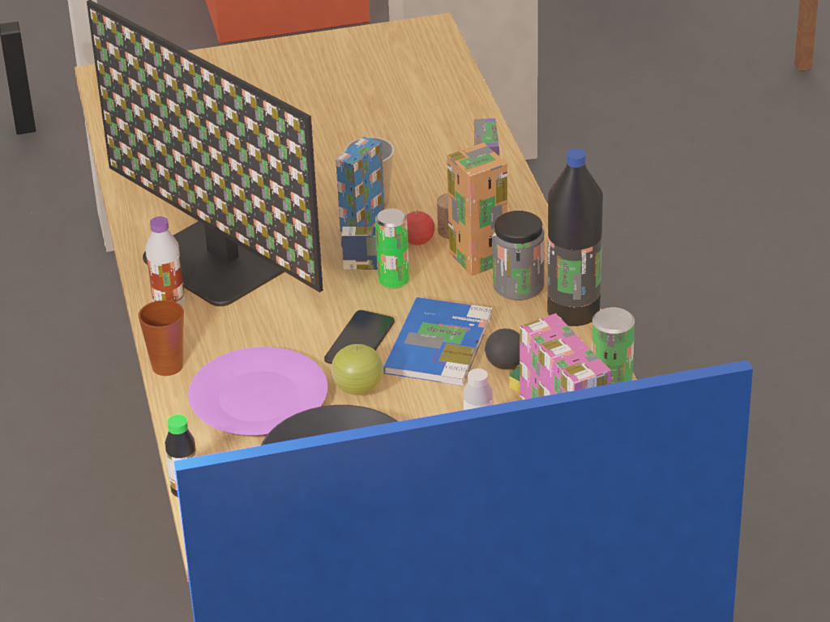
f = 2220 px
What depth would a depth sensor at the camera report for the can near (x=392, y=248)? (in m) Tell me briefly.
Roughly 3.71 m from the viewpoint.
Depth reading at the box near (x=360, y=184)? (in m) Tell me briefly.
3.78 m or so.
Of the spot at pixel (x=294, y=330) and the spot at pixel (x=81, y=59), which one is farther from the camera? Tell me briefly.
That would be the spot at pixel (x=81, y=59).
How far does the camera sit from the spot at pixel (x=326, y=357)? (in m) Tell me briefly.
Somewhere near 3.61 m.
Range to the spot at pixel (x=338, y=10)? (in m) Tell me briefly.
Looks like 5.66 m.
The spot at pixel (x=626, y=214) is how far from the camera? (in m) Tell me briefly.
About 4.98 m.
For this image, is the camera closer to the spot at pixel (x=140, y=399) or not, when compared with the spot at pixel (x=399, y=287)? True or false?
False.
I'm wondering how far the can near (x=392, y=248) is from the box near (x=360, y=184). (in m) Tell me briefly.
0.14 m or so.
